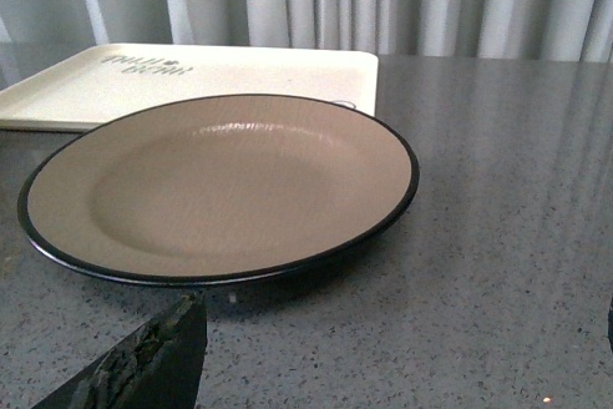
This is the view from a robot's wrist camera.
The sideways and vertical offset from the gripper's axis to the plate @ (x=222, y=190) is 0.099 m left and 0.094 m down.
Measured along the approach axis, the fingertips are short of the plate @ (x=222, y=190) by 0.215 m.
